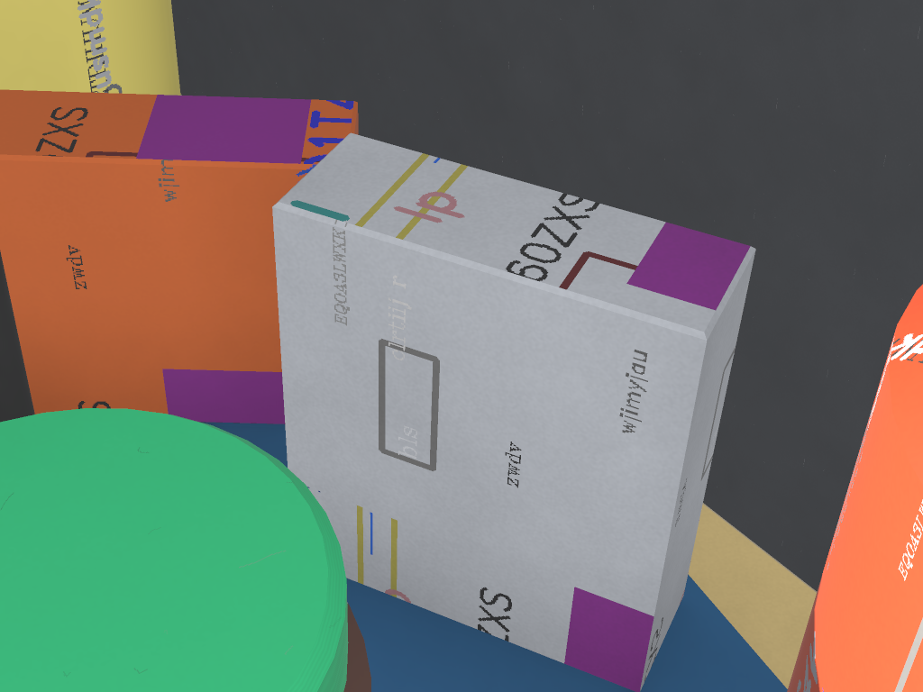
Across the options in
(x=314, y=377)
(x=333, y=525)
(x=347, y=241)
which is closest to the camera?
(x=347, y=241)

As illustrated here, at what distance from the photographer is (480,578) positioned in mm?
268

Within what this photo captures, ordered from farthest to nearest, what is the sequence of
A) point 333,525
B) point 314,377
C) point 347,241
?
1. point 333,525
2. point 314,377
3. point 347,241

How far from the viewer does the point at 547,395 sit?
23.3 cm

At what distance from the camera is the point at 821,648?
0.569 ft

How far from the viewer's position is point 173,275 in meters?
0.29

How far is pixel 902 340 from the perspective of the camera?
158 millimetres

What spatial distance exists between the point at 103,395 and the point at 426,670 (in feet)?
0.33

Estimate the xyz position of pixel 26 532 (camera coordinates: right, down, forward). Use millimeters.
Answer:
(-49, 21, 159)

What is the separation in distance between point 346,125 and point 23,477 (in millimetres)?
141

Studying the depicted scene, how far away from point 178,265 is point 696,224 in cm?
46.9

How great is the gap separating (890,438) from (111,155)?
178 millimetres

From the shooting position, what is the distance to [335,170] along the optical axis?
0.796ft

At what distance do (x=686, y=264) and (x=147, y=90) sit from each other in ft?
0.60

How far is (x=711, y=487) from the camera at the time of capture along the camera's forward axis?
0.80 m

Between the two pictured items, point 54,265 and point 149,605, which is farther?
point 54,265

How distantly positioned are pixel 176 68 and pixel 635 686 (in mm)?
207

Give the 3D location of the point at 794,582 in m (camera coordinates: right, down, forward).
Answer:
(0.069, 0.049, 0.291)

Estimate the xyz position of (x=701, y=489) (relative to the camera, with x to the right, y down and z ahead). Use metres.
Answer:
(0.045, 0.027, 0.261)

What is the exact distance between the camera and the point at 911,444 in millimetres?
145

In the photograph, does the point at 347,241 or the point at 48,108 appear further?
the point at 48,108

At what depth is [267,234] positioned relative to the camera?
28.7 centimetres

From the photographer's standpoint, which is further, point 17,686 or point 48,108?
point 48,108
